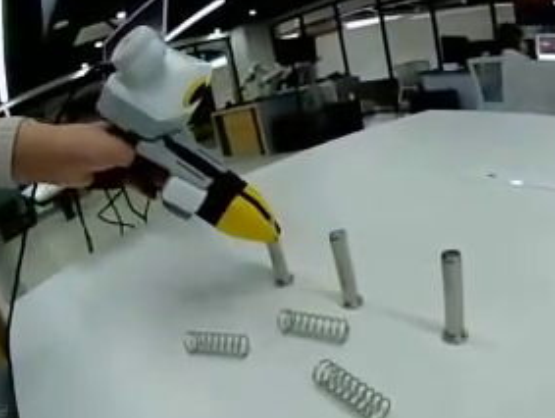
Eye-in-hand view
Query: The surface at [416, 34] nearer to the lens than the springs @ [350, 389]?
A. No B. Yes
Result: A
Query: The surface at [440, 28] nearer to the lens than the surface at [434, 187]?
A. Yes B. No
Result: B
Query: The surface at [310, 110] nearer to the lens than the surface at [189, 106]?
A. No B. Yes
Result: A
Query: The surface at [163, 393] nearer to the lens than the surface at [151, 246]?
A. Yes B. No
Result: A
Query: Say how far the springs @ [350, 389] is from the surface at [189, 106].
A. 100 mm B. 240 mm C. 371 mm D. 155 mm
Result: B
